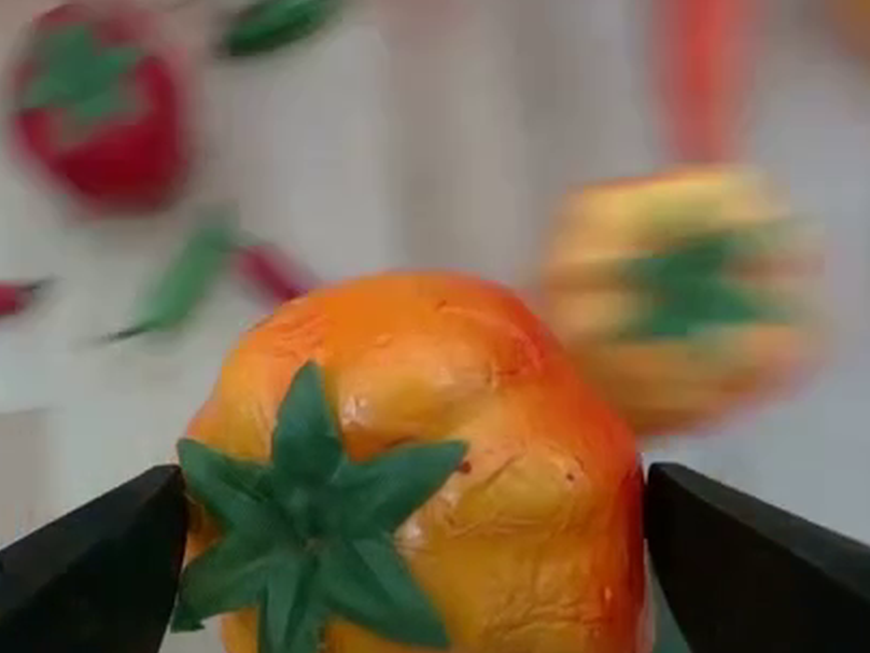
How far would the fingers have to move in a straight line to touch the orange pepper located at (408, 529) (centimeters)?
2.0
